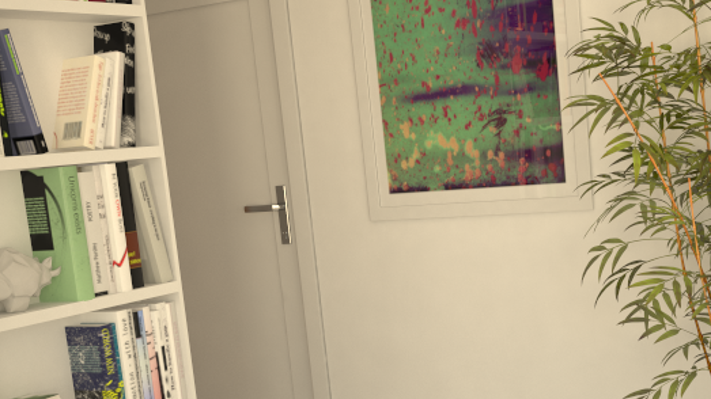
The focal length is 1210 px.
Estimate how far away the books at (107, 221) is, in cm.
308.4
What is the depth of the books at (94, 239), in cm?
301.8
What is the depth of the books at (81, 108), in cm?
301.4
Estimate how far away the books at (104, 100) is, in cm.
304.9
